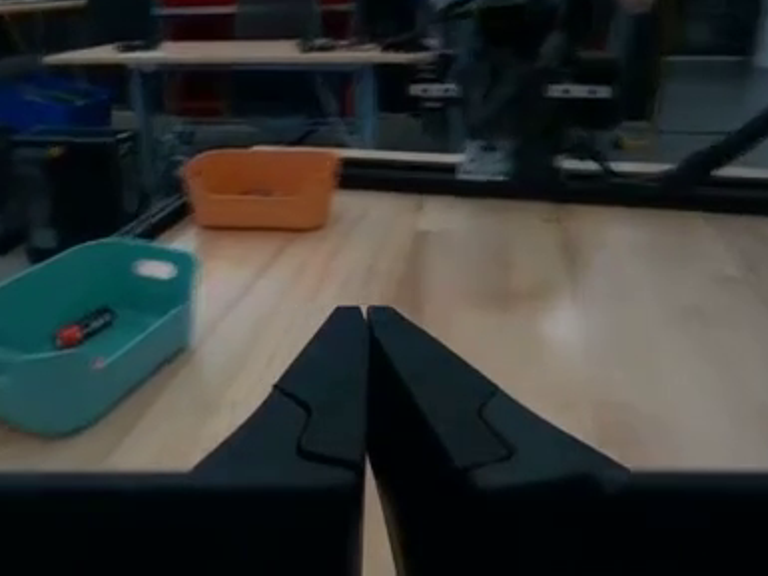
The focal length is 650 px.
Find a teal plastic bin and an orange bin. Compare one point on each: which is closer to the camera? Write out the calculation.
Teal plastic bin: pixel (44, 387), depth ≈ 35.4 cm
Orange bin: pixel (240, 198), depth ≈ 64.3 cm
Comparison: 35.4 < 64.3
Answer: teal plastic bin
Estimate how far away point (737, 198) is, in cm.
65.7
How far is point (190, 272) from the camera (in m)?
0.450
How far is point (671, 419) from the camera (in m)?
0.363
